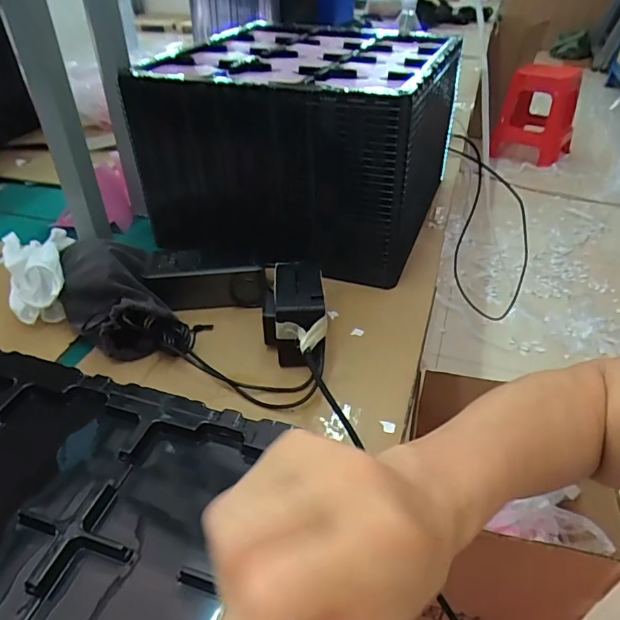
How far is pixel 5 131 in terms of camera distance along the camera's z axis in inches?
34.46

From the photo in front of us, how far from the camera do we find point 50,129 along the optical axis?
1.756ft

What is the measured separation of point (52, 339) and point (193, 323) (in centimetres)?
14.7

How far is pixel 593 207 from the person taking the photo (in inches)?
85.65

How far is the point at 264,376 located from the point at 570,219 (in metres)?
2.07

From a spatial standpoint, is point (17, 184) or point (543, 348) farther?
point (543, 348)

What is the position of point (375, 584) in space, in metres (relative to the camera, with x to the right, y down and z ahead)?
(0.020, 0.085, 0.148)

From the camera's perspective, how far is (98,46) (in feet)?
1.98

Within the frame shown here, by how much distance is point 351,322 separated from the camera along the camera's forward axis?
0.51 metres

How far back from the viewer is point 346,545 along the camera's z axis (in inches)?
5.85

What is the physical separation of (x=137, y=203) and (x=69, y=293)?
25.7cm

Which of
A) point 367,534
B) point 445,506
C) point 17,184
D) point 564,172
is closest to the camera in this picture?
point 367,534

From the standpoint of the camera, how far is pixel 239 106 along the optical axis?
505 mm

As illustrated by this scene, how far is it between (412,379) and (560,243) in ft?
5.85

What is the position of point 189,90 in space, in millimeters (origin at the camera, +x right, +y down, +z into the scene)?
(-130, -236, 514)

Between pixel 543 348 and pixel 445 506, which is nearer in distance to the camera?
pixel 445 506

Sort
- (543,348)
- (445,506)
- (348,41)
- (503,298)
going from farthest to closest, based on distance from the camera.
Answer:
1. (503,298)
2. (543,348)
3. (348,41)
4. (445,506)

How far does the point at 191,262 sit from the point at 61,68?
246 mm

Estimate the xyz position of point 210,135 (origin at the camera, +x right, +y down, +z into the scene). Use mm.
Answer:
(-115, -201, 551)

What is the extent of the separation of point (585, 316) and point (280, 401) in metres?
1.51

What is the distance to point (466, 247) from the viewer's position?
1.92 m

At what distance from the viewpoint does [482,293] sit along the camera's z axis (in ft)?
5.77

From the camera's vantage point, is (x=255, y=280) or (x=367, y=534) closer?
(x=367, y=534)
